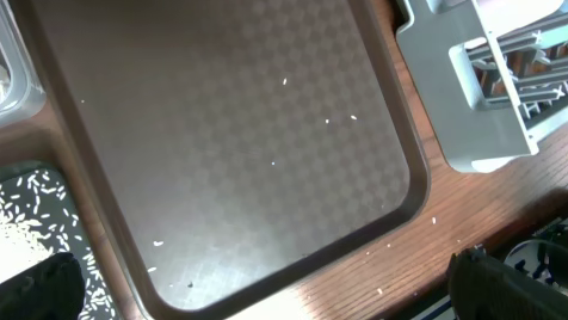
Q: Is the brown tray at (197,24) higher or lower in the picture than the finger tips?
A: higher
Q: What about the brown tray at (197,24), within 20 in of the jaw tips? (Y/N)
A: Y
